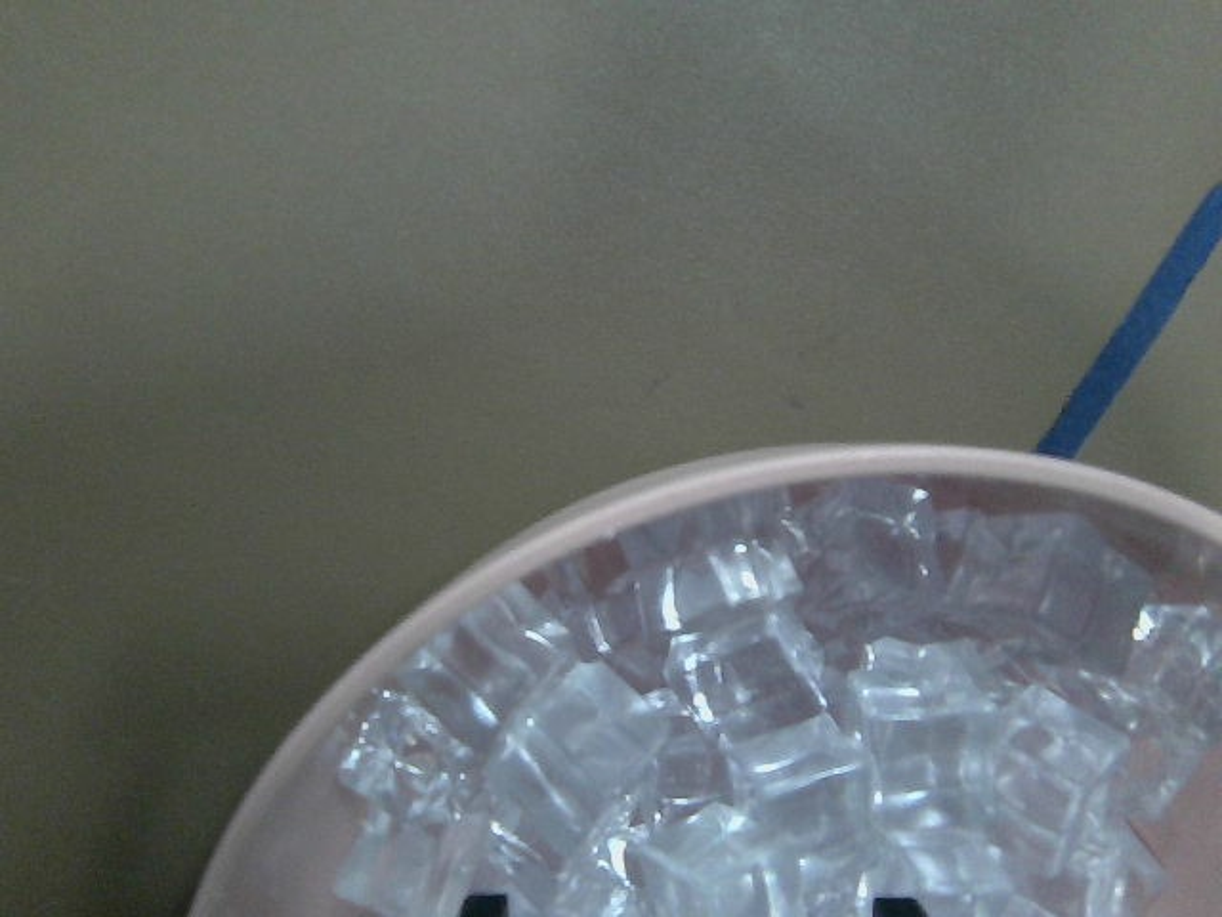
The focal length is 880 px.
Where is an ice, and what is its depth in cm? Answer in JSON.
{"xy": [745, 677], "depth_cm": 17.3}
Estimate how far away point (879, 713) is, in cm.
17.3
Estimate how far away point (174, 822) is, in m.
0.220
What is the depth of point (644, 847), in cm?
17.0
